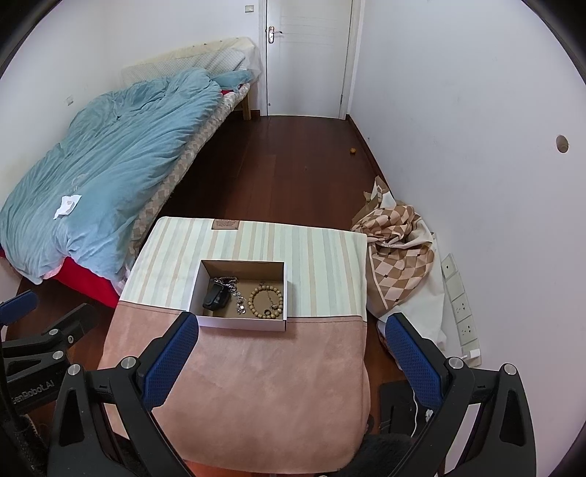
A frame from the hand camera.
### Estimate the camera's range to the fob at (214, 297).
Roughly 405 mm

### Estimate the camera's range to the table at (256, 396).
Roughly 345 mm

### Estimate the camera's range to point (170, 352).
Roughly 78 mm

### Estimate the camera's range to point (255, 295).
Roughly 468 mm

